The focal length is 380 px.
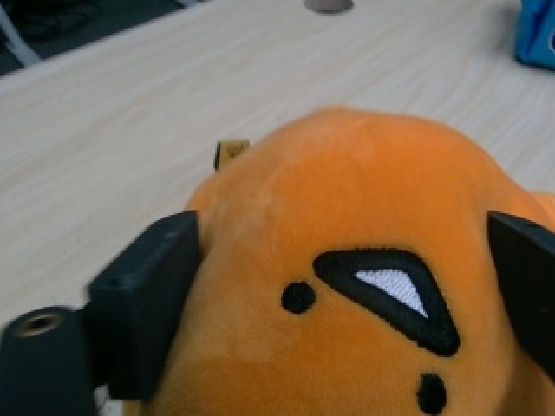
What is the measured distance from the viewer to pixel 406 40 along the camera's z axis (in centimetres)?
31.6

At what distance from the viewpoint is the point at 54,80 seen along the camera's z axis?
0.961 feet

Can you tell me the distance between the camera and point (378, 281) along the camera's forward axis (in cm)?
7.7

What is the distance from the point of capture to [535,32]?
0.873 feet

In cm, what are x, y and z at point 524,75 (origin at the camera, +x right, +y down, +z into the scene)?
(19.4, -10.4, 27.9)

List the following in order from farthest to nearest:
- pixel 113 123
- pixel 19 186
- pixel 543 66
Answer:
pixel 543 66, pixel 113 123, pixel 19 186

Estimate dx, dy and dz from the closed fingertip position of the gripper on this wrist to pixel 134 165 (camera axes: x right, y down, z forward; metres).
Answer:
(-0.104, -0.033, 0.121)

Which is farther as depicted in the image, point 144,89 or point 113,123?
point 144,89

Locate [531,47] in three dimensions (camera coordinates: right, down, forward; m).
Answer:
(0.195, -0.123, 0.273)

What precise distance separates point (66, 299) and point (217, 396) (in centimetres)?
14.2

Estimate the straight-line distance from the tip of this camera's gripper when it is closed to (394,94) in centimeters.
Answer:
19.3

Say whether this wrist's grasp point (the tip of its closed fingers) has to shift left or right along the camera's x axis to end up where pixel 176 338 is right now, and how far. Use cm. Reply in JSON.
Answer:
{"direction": "left", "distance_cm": 3.9}

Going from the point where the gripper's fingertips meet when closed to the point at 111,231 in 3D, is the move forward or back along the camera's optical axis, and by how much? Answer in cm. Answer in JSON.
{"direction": "forward", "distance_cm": 9.1}

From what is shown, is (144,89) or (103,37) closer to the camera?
(144,89)

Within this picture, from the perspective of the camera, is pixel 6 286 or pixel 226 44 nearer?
pixel 6 286

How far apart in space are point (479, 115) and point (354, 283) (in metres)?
0.229

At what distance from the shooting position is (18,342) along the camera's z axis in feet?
0.192

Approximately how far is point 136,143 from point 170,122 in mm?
27

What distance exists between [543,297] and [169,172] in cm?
20.0

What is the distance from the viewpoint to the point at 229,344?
2.82 inches

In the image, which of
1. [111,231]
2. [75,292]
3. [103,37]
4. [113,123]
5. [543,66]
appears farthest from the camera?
[103,37]

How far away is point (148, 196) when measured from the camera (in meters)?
0.217

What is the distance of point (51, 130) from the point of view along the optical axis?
25.7 centimetres

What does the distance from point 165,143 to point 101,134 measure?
44 mm

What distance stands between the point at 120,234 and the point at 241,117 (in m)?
0.111

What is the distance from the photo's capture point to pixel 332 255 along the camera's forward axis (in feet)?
0.261

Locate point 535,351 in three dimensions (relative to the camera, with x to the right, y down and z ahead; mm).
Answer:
(54, 30, 74)
